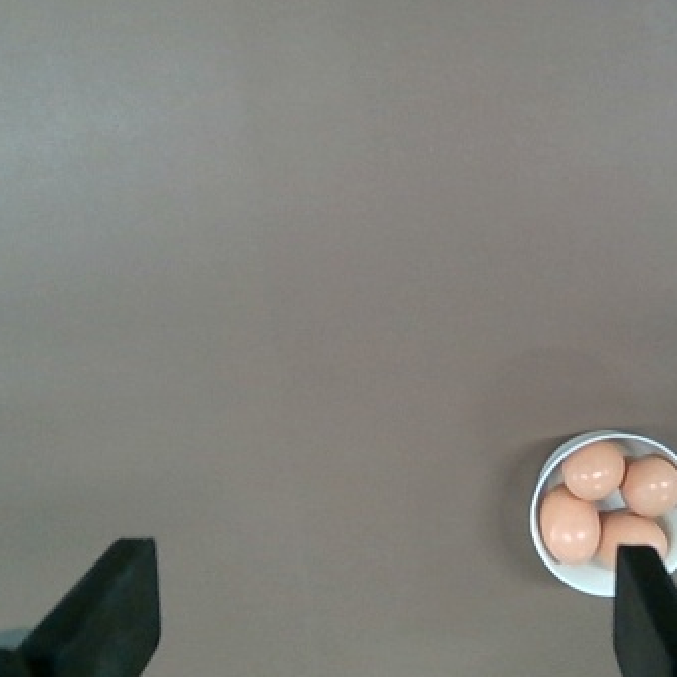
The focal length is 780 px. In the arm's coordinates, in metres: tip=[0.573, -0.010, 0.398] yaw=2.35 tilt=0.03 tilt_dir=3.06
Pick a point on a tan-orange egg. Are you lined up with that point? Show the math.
Tan-orange egg: pixel (625, 527)
Going straight down, the gripper lands at: (412, 307)
Offset right in the image: about 0.145 m
Offset up in the image: about -0.150 m
Image right, in the arm's axes = (cos(yaw), sin(yaw)) = (cos(2.35), sin(2.35)) = (-0.703, 0.711)
Image up, in the arm's axes = (-sin(yaw), cos(yaw)) = (-0.711, -0.703)
Move = offset right * image right + offset up * image up = 0.145 * (-0.703, 0.711) + (-0.150) * (-0.711, -0.703) = (0.005, 0.209) m
New position = tip + move = (0.573, -0.010) + (0.005, 0.209) = (0.578, 0.199) m
Distance to move = sqrt(0.005^2 + 0.209^2) = 0.209 m
Lined up (within 0.02 m)? 0.209 >= 0.02, so no
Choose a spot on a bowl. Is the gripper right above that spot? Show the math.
Bowl: pixel (589, 577)
Going straight down, the gripper lands at: (412, 307)
Offset right in the image: about 0.121 m
Offset up in the image: about -0.189 m
Image right, in the arm's axes = (cos(yaw), sin(yaw)) = (cos(2.35), sin(2.35)) = (-0.703, 0.711)
Image up, in the arm's axes = (-sin(yaw), cos(yaw)) = (-0.711, -0.703)
Move = offset right * image right + offset up * image up = 0.121 * (-0.703, 0.711) + (-0.189) * (-0.711, -0.703) = (0.049, 0.219) m
New position = tip + move = (0.573, -0.010) + (0.049, 0.219) = (0.622, 0.209) m
Distance to move = sqrt(0.049^2 + 0.219^2) = 0.224 m
Lined up (within 0.02 m)? 0.224 >= 0.02, so no
